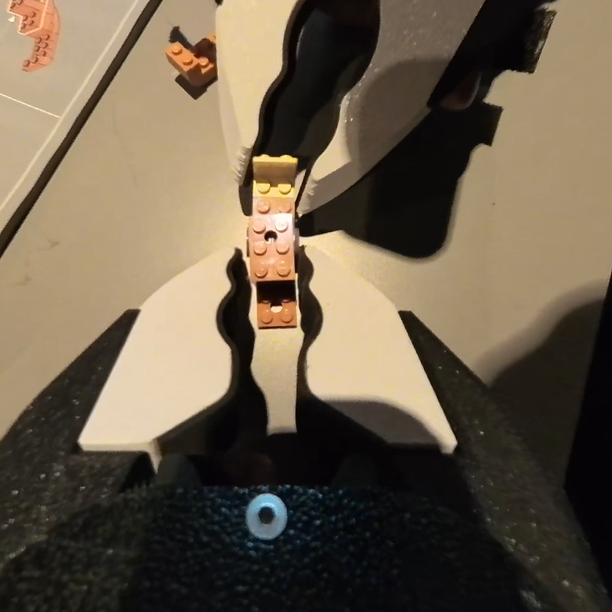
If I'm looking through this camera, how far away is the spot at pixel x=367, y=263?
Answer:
150 mm.
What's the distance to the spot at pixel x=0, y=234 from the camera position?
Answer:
139 mm.
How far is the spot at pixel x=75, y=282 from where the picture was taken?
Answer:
143 mm.
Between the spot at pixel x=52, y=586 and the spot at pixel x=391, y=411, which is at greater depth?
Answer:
The spot at pixel x=391, y=411.
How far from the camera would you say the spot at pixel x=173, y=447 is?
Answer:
64 mm.
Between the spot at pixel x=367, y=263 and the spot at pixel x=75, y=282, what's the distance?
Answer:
128 mm.
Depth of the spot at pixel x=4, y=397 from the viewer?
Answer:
134 mm.
